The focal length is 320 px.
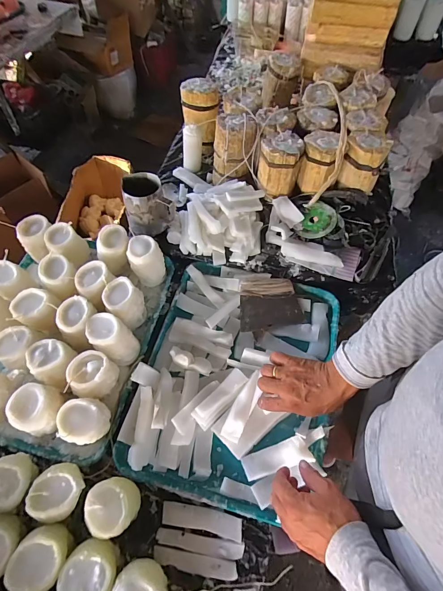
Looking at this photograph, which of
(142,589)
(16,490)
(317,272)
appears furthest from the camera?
(317,272)

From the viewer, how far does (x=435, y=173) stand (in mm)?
1783

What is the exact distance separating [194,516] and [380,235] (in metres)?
0.667

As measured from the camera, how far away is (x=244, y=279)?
26.02 inches

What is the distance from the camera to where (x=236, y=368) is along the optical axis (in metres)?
0.603

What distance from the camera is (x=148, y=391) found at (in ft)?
1.870

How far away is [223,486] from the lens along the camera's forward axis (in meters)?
0.521

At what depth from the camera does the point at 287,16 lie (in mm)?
1111

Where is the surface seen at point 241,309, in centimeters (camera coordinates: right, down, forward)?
(4.1, 2.8, 65.9)

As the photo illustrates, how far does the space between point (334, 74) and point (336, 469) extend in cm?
120.6

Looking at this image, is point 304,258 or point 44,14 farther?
point 44,14

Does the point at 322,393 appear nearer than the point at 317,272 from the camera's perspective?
Yes

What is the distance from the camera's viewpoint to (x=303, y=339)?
0.648 meters

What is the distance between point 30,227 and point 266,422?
609 mm

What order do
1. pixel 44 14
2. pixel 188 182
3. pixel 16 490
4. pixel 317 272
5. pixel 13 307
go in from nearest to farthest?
pixel 16 490
pixel 13 307
pixel 317 272
pixel 188 182
pixel 44 14

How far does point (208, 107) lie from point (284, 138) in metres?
0.221

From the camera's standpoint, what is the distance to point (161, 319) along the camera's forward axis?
0.676 m

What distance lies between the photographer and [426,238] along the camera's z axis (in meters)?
1.639

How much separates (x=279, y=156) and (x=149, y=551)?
73.1 centimetres

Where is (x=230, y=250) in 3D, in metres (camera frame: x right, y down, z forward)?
(0.020, -0.097, 0.699)

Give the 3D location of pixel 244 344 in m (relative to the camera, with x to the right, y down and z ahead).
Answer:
(0.045, 0.097, 0.635)

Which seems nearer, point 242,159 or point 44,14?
point 242,159

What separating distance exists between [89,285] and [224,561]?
1.643 feet
